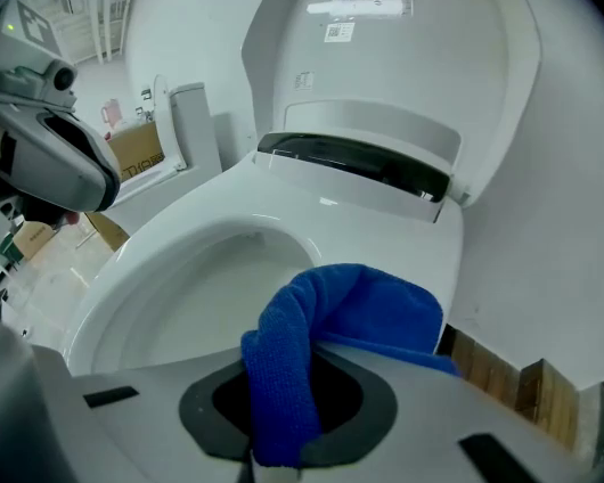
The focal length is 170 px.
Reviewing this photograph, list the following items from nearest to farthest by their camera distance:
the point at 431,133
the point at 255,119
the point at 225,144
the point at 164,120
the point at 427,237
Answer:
the point at 427,237, the point at 431,133, the point at 255,119, the point at 164,120, the point at 225,144

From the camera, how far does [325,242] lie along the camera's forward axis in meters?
0.192

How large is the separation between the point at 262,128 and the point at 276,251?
0.269m

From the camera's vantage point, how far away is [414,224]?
16.9 centimetres

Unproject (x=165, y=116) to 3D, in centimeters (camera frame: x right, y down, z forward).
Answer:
(-54.1, -52.6, 49.7)

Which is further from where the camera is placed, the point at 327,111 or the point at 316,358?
the point at 327,111

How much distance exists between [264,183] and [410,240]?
218 millimetres

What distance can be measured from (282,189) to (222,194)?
0.103 metres

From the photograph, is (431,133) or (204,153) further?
(204,153)

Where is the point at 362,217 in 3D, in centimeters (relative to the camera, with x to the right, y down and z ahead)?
(7.0, -2.9, 19.2)

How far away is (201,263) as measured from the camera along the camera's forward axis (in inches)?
11.80

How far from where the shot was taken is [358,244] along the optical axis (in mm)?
177

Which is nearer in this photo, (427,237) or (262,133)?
(427,237)

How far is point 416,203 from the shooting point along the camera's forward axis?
6.64 inches

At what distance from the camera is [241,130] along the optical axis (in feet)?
2.160

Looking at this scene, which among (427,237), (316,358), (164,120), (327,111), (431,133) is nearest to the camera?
(316,358)

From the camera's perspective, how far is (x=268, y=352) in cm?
6.5

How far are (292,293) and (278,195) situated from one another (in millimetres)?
178

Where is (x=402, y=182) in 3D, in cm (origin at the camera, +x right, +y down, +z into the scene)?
(11.2, -6.6, 17.4)

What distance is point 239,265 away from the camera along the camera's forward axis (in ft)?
1.180

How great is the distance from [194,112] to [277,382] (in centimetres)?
84.6

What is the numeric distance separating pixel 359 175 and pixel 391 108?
0.133m

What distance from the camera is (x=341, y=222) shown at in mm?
197
